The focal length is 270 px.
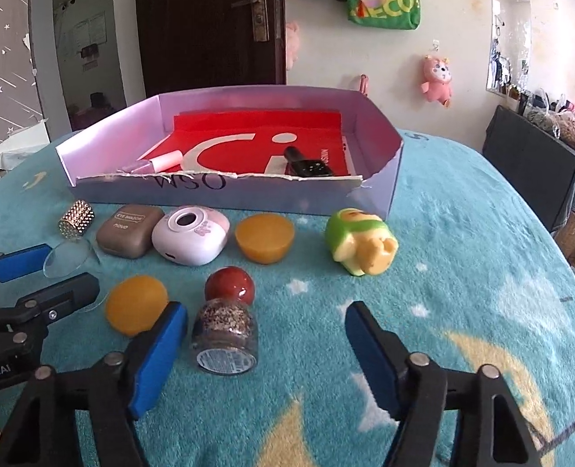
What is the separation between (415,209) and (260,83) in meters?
0.91

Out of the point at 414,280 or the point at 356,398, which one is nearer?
the point at 356,398

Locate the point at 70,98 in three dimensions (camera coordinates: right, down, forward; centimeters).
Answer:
(-375.2, -241.4, 312.2)

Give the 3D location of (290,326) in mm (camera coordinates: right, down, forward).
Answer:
(2, 48, 133)

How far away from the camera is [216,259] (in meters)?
0.17

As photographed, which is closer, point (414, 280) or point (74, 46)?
point (414, 280)

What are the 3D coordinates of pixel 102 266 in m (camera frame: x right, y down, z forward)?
(-0.133, 0.024, 0.160)

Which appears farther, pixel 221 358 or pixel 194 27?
pixel 194 27

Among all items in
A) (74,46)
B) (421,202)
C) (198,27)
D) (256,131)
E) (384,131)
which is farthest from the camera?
(74,46)

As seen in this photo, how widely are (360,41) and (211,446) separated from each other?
4.477 feet

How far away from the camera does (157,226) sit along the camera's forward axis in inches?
6.49

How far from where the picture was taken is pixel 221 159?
29.2cm

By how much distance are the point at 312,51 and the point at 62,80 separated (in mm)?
4820

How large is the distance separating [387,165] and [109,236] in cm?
20.3

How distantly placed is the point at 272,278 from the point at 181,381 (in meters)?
0.08

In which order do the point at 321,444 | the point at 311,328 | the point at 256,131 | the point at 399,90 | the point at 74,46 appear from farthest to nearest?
the point at 74,46 > the point at 399,90 > the point at 256,131 > the point at 311,328 > the point at 321,444

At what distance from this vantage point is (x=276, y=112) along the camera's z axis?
351mm

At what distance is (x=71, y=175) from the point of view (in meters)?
0.21

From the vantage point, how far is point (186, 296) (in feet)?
0.48

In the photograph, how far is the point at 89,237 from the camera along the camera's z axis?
184mm

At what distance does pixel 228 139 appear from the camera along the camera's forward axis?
0.34 metres

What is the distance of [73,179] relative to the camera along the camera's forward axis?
0.696 ft

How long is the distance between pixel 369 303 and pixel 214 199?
0.446 ft
